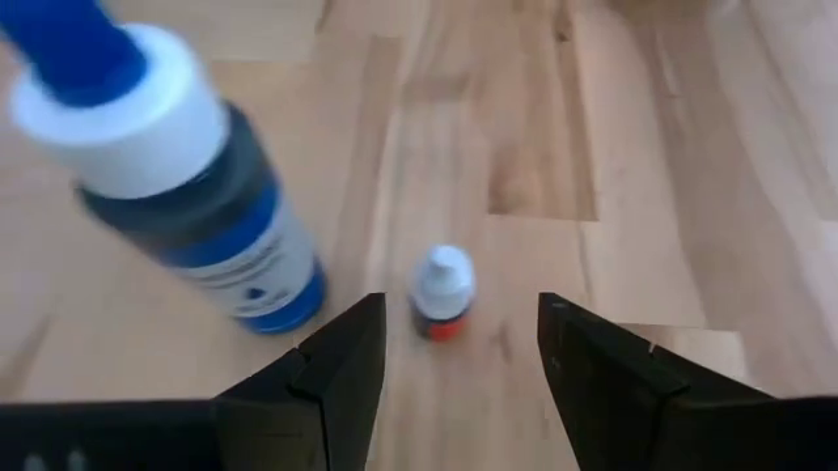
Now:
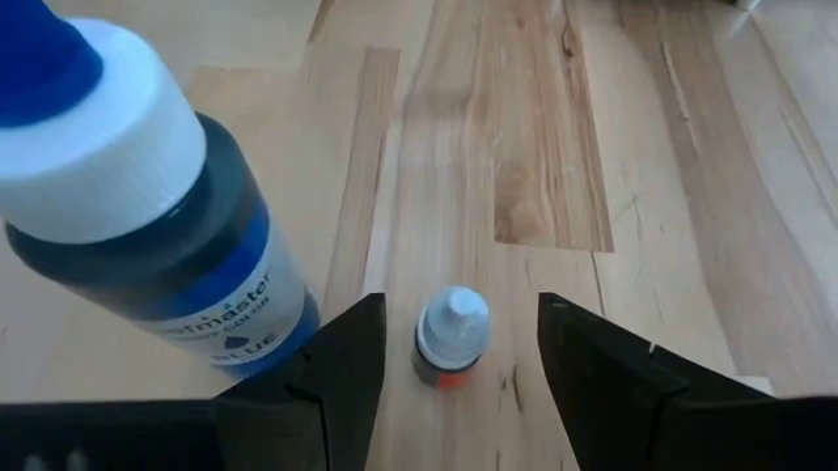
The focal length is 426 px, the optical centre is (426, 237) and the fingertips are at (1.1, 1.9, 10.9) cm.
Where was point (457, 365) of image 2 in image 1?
[448, 315]
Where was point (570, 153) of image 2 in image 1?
[560, 134]
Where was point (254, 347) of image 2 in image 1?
[270, 300]
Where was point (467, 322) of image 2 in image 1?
[454, 273]
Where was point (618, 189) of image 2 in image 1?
[605, 165]
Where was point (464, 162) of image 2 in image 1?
[460, 142]
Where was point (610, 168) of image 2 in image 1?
[598, 147]
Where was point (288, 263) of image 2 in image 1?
[299, 226]
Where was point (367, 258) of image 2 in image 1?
[370, 227]
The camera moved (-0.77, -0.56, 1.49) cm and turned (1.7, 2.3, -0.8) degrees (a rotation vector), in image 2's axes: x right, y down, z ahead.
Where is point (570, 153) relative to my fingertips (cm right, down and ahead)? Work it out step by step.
Same point in image 1: (560, 134)
Lens distortion: small
With the camera's turn undone = (560, 134) rotated by (-1.7, -2.3, 0.8) degrees = (542, 150)
Parallax in x = 542 - 570 = -28 px
Pixels from centre = 542 - 426 = 116 px
Depth = (focal length * move right - pixels from centre * move ahead) / parallax = (426 * (-0.77) - 116 * 1.49) / (-28) = (-328.02 - 172.84) / (-28) = -500.86 / (-28) = 17.9 cm
Right of the camera = (x - centre x) * depth / focal length = (570 - 426) * 17.9 / 426 = 6.1 cm
Down from the camera = (y - centre y) * depth / focal length = (153 - 237) * 17.9 / 426 = -3.5 cm
Offset = (right, down, depth) - fingertips = (6.1, -3.5, 17.9) - (1.1, 1.9, 10.9) = (5.0, -5.4, 7.0) cm
Between the fingers? no
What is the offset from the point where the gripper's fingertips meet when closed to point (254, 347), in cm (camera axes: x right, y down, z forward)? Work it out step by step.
Same point in image 1: (270, 300)
Lens distortion: small
With the camera's turn undone = (270, 300) rotated by (-1.7, -2.3, 0.8) degrees = (249, 312)
Parallax in y = 312 - 347 = -35 px
Pixels from centre = 312 - 237 = 75 px
Depth = (focal length * move down - pixels from centre * move ahead) / parallax = (426 * (-0.56) - 75 * 1.49) / (-35) = (-238.56 - 111.75) / (-35) = -350.31 / (-35) = 10.0 cm
Right of the camera = (x - centre x) * depth / focal length = (254 - 426) * 10.0 / 426 = -4.0 cm
Down from the camera = (y - centre y) * depth / focal length = (347 - 237) * 10.0 / 426 = 2.6 cm
Offset = (right, down, depth) - fingertips = (-4.0, 2.6, 10.0) - (1.1, 1.9, 10.9) = (-5.1, 0.7, -0.9) cm
Between the fingers? no
